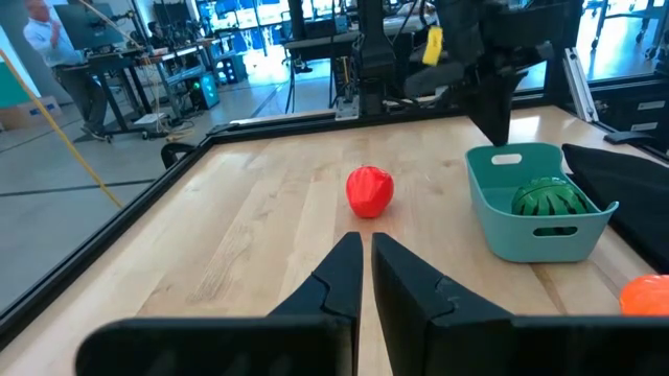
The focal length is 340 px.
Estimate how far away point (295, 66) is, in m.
1.32
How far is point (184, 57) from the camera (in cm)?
434.6
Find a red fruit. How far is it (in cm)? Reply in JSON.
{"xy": [370, 188], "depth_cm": 40.4}
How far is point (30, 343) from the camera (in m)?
0.32
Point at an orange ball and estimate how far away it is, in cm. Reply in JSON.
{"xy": [644, 294], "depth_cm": 23.2}
